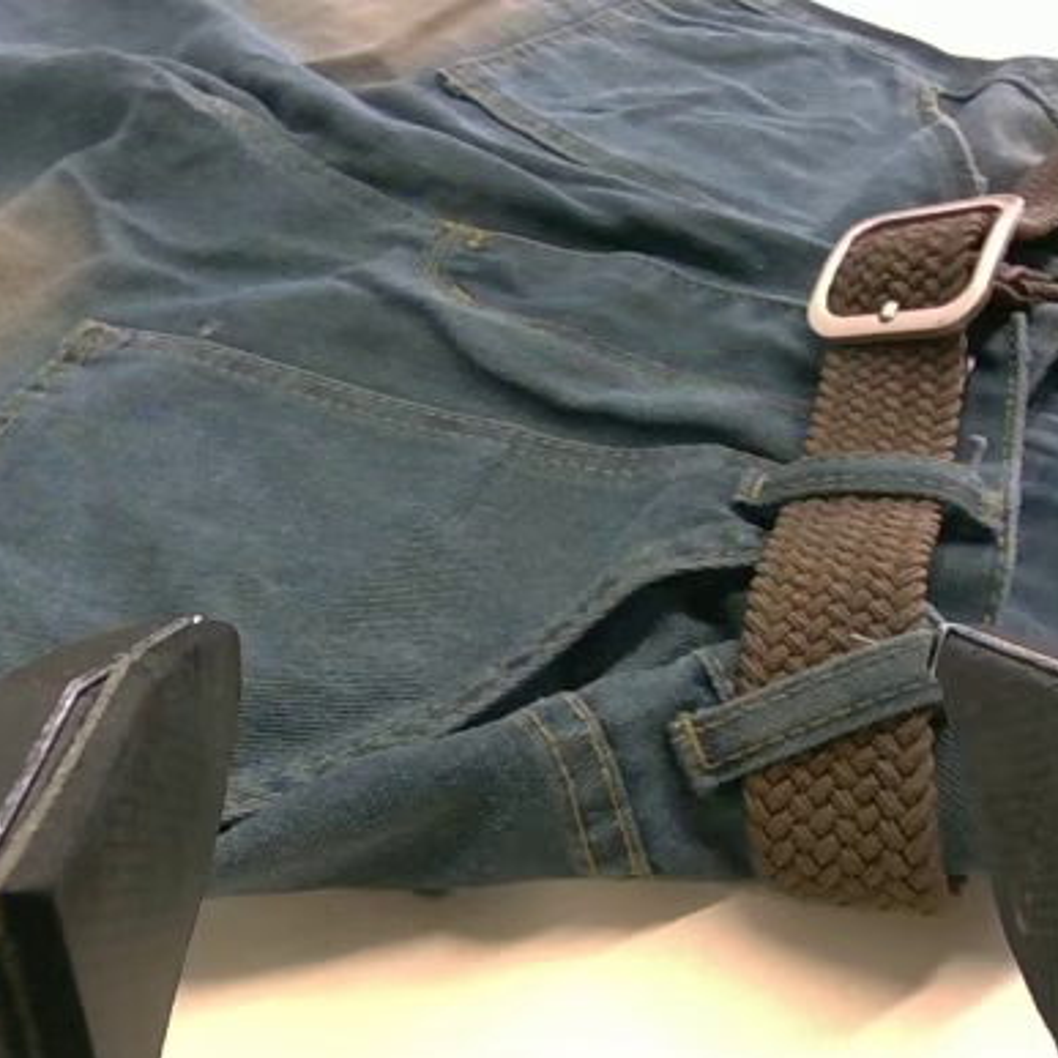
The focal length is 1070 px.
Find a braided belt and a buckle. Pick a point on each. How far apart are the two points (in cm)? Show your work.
Braided belt: pixel (843, 818), depth: about 18.1 cm
Buckle: pixel (892, 326), depth: about 26.1 cm
Gap in the image plane: about 11.5 cm
Depth gap = 26.1 - 18.1 = 8.0 cm
Total distance = sqrt(gap in the image plane^2 + depth gap^2) = sqrt(11.5^2 + 8.0^2) = 14.0 cm
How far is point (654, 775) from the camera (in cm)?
19.4
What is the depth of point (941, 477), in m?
0.223
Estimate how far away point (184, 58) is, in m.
0.414
